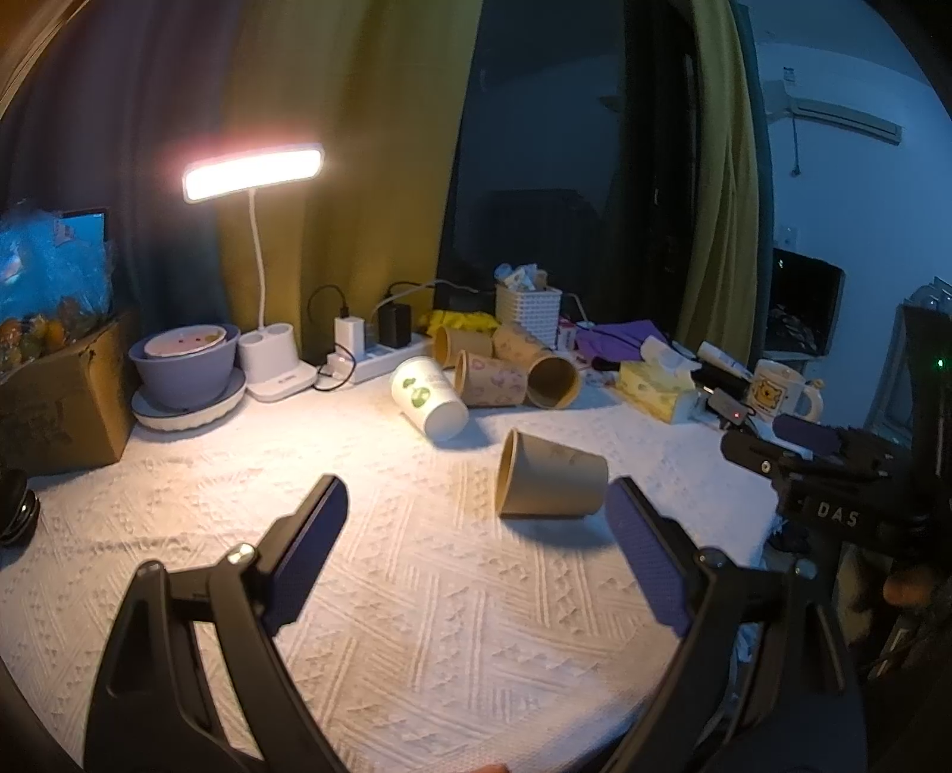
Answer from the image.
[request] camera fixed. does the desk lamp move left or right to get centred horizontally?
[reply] right
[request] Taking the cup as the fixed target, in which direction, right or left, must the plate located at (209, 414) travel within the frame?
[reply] right
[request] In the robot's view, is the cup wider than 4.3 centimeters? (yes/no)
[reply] Yes
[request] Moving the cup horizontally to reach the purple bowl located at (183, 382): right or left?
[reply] left
